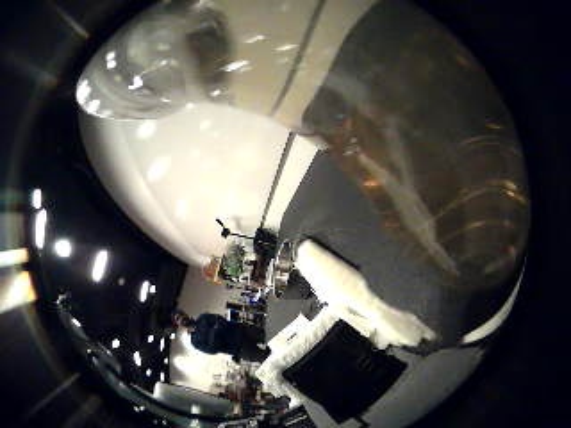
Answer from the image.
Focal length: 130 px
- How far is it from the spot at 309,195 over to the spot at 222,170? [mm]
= 609
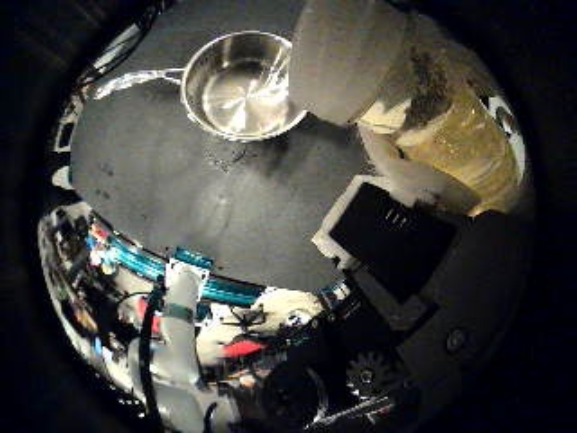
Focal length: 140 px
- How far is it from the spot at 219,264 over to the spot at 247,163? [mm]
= 232
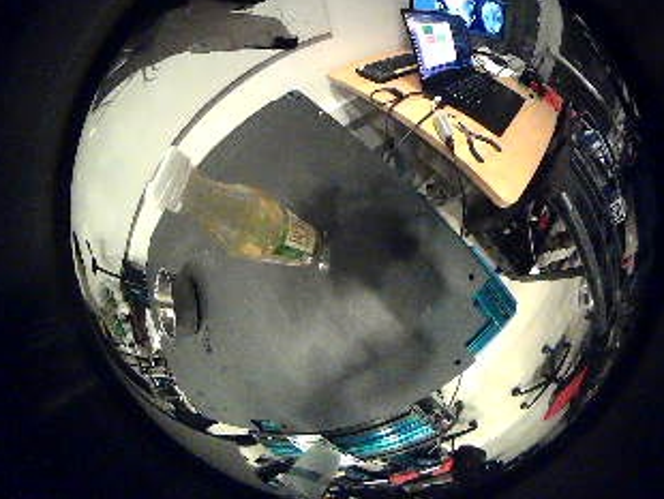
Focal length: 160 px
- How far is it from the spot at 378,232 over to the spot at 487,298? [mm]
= 216
